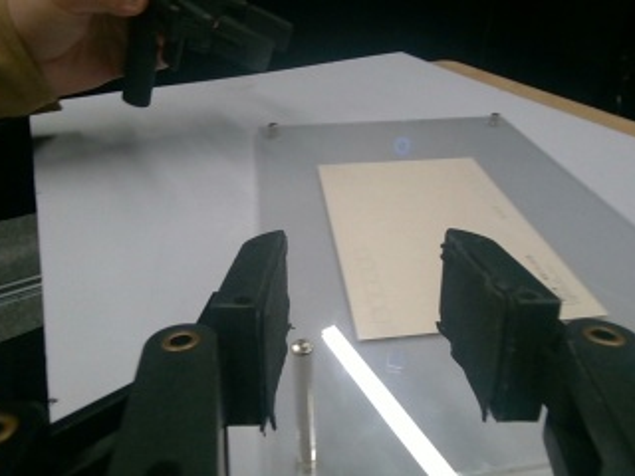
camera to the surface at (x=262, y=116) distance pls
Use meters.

Around 0.441m

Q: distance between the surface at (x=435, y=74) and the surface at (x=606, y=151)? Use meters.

Around 0.252m

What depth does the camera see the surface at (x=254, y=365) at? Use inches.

Around 2.9in

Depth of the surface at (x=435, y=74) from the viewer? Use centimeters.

Around 56.4cm

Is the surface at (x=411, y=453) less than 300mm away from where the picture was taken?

Yes

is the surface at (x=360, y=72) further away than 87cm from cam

No

